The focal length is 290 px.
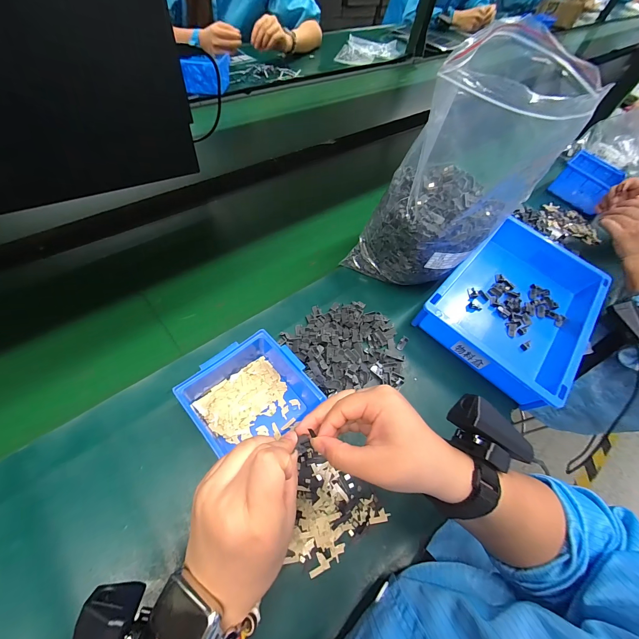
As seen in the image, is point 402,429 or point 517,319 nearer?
point 402,429

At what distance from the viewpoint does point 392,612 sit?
0.225m

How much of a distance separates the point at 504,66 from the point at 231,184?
0.493 m

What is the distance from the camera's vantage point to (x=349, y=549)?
12.02 inches

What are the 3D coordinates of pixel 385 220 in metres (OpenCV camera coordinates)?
(0.095, -0.143, 0.421)

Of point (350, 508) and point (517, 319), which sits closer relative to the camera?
point (350, 508)

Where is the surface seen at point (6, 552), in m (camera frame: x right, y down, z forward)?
(-0.298, 0.222, 0.267)

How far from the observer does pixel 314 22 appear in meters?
1.046

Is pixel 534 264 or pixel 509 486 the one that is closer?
pixel 509 486

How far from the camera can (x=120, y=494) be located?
0.993 ft

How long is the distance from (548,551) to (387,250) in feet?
1.226

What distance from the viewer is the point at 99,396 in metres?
0.349

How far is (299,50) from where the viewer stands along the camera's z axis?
40.11 inches

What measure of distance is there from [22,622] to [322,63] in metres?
1.608

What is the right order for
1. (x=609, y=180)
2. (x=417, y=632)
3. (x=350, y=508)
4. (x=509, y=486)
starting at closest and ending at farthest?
(x=417, y=632) < (x=509, y=486) < (x=350, y=508) < (x=609, y=180)

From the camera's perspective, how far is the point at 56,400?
0.340 m

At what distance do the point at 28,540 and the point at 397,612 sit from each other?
35.1 centimetres

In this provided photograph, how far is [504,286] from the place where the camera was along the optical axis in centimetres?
51.9

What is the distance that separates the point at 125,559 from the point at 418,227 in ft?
1.591

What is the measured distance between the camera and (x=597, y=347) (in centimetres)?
59.9

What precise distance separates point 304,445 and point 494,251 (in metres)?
0.534

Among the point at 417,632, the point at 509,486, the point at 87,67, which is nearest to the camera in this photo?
the point at 417,632

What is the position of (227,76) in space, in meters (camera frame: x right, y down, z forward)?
(-0.262, -0.687, 0.828)
